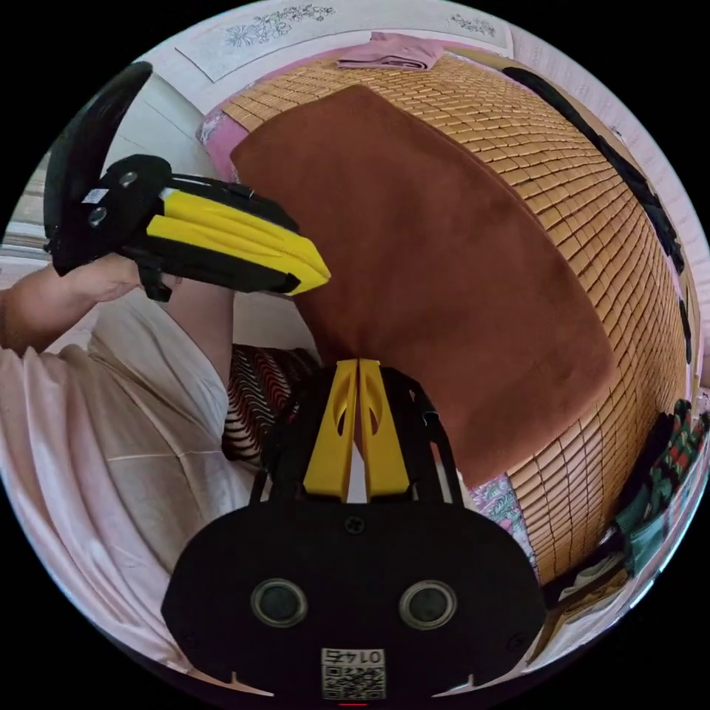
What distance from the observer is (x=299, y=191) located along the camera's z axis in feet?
0.59

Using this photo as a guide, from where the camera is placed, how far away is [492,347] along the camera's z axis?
15.4 centimetres

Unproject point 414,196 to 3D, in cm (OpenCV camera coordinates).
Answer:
(5.6, -15.9, 15.6)

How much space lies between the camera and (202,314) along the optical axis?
0.588 feet

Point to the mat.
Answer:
(592, 192)

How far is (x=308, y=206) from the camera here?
17.9 cm

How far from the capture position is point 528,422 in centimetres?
14.7

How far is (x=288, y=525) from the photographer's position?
4.3cm

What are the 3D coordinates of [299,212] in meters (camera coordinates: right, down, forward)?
(-0.060, -0.158, 0.181)

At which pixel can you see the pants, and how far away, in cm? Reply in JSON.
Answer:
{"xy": [444, 244], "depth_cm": 15.7}

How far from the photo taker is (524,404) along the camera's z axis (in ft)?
0.49

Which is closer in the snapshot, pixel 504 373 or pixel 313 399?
pixel 313 399

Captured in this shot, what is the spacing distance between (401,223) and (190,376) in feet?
0.80

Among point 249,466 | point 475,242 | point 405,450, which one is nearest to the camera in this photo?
point 405,450

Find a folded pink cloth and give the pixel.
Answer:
(388,52)

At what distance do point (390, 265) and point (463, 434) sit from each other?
6.41 inches

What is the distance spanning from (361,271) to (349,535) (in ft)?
0.59

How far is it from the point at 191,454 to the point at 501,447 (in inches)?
10.73

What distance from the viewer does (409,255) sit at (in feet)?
0.54

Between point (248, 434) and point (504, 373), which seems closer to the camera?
point (504, 373)
